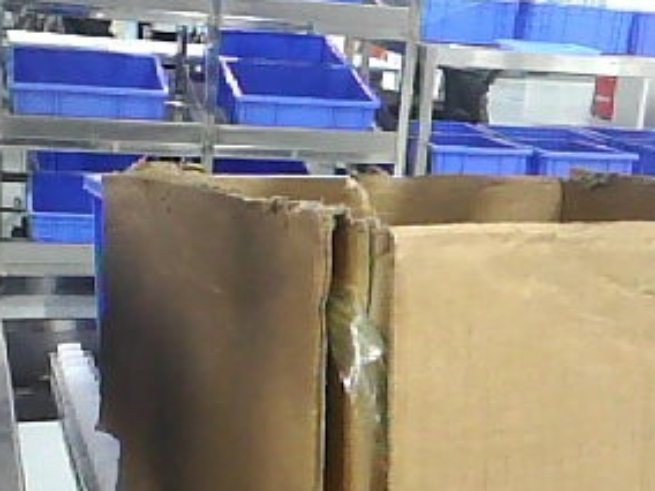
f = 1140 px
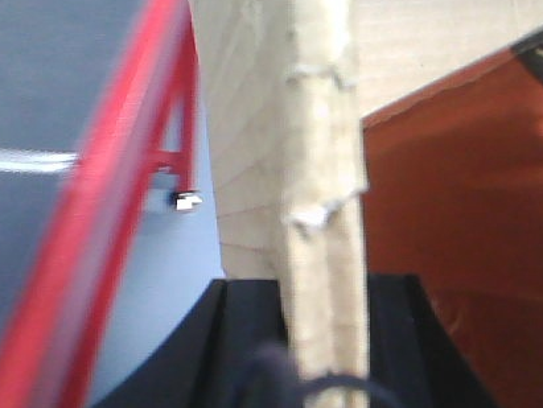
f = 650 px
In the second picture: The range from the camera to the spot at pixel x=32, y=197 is 59.9 centimetres.
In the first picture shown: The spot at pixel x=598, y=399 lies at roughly 40.8 centimetres from the camera.
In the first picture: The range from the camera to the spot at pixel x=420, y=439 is 37.3 centimetres.
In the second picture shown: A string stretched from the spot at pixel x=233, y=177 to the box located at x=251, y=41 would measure 5.2 centimetres.
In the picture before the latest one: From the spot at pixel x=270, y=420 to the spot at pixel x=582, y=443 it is 11.3 centimetres.
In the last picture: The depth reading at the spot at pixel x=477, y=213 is 17.8 centimetres.
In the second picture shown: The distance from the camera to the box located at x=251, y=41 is 11.2 centimetres.
